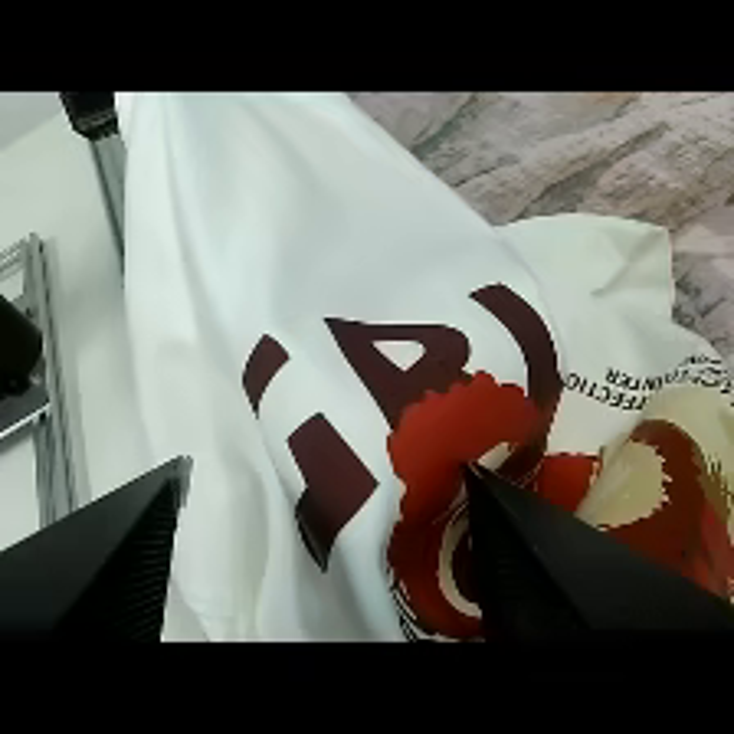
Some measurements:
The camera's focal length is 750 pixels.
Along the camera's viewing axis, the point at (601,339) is 40.3 cm out.
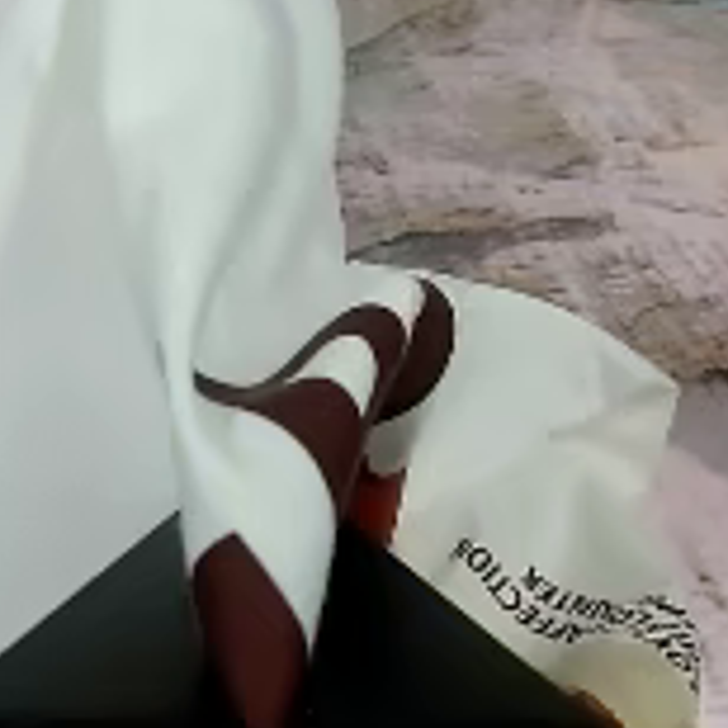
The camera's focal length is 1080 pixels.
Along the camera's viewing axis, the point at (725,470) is 44.6 cm out.
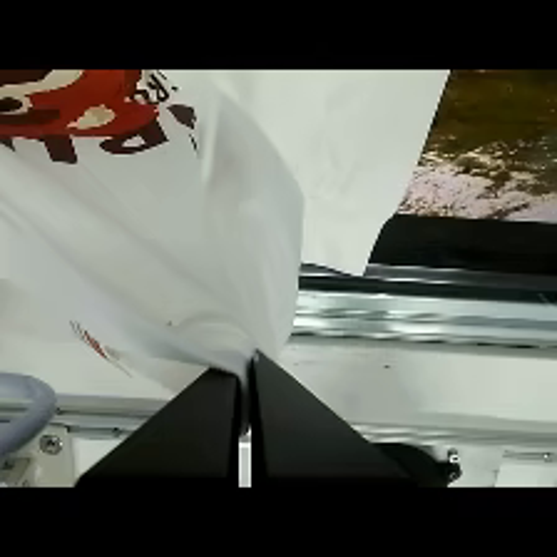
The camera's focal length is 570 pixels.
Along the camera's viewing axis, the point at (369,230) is 42.0 cm out.
